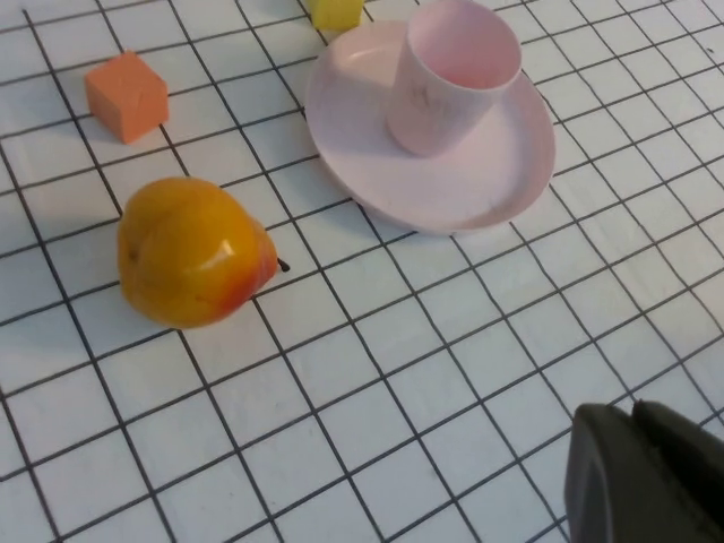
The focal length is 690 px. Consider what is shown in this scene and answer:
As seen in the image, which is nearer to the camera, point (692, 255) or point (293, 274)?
point (293, 274)

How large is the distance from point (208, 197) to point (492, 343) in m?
0.206

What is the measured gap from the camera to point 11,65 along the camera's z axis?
18.51 inches

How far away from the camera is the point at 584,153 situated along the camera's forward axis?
0.548 meters

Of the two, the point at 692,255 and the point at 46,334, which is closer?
the point at 46,334

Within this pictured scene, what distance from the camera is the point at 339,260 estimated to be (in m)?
0.451

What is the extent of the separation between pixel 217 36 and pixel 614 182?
323 mm

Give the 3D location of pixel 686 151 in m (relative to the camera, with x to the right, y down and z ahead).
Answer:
(0.266, -0.106, 0.576)

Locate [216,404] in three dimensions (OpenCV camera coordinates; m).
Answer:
(-0.084, 0.072, 0.392)

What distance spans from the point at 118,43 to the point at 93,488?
312mm

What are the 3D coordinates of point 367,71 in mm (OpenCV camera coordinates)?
(2, -158, 528)

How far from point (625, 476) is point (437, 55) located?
437mm

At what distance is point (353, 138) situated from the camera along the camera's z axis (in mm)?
496

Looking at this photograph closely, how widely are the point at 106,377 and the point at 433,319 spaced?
0.200 m

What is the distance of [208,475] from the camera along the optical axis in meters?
0.372

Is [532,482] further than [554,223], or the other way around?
[554,223]

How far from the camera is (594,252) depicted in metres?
0.501

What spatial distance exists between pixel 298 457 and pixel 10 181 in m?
0.248

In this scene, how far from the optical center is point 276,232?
449mm

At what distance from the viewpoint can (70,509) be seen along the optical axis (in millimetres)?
355

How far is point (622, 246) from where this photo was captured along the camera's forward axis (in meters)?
0.509
